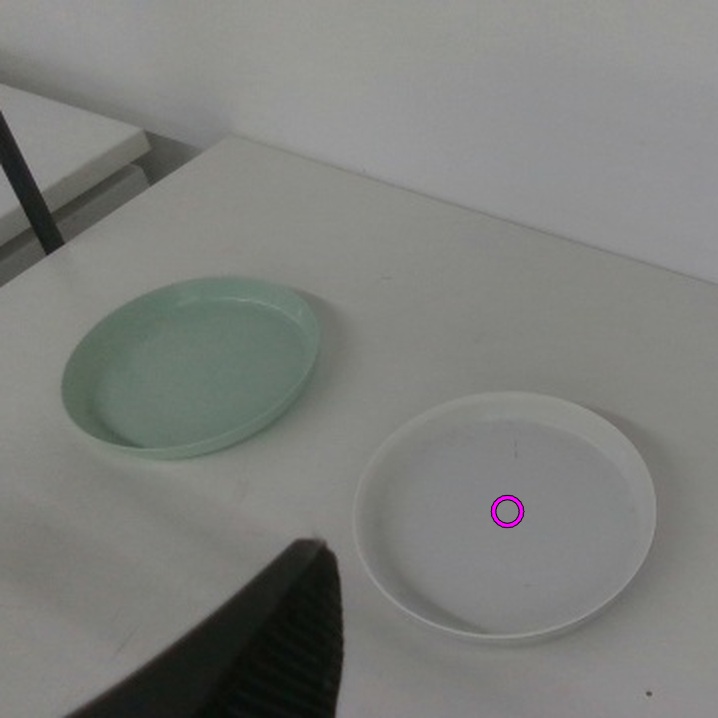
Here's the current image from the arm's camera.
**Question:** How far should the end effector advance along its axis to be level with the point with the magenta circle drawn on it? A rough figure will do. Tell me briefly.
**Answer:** Approx. 39 cm.

